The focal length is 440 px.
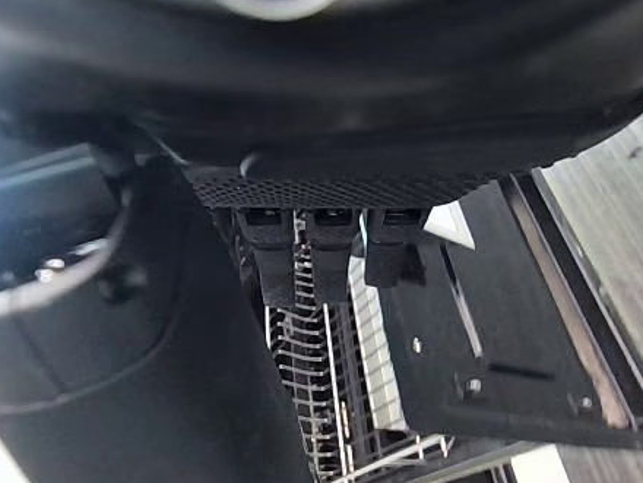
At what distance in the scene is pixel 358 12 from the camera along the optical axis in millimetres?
46

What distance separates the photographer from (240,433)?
0.199 ft

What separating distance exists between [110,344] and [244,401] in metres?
0.022

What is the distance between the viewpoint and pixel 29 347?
0.144 feet

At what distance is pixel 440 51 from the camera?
0.049 meters

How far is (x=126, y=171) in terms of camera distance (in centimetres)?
5.1

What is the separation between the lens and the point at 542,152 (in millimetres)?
63

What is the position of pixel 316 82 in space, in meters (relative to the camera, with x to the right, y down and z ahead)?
(-0.001, -0.018, 0.051)

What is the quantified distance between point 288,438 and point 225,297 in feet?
0.095

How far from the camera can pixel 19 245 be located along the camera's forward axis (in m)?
0.049

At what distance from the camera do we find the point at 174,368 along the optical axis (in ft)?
0.171

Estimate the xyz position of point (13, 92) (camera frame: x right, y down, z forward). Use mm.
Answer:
(-34, -16, 48)

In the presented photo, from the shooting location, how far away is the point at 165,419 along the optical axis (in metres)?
0.052

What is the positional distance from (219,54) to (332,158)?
0.021 meters

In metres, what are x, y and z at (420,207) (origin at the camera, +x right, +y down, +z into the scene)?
(0.023, -0.008, 0.105)

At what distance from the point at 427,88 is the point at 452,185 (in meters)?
0.039

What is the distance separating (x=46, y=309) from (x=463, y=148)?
0.179ft
